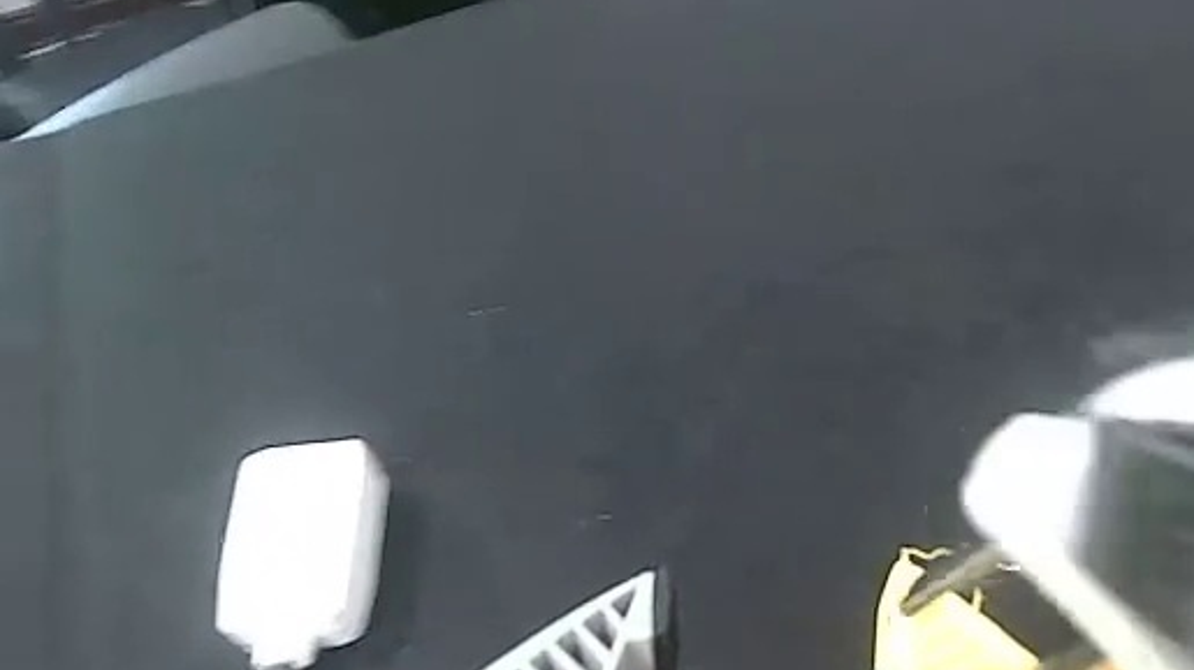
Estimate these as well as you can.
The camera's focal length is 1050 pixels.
Prompt: Determine whether the socket is wider than 8 cm.
Response: Nope

Prompt: What's the distance between the socket at (302, 545) and the plug at (1058, 545), in centimetres? Round it.
Response: Approx. 21 cm

Prompt: What's the biggest dimension of the socket, in centimetres? Round it.
Response: Approx. 6 cm

Prompt: Which one's further back, the plug or the socket?
Response: The socket

